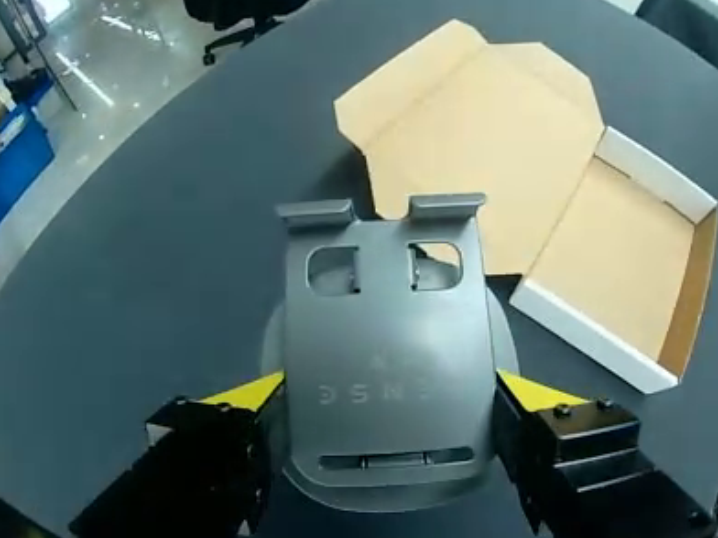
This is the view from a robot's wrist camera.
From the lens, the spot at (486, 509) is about 8.5 inches away.
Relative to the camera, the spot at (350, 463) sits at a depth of 4.0 inches.
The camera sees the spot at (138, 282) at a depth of 12.1 inches.
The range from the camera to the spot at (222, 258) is 12.2 inches.
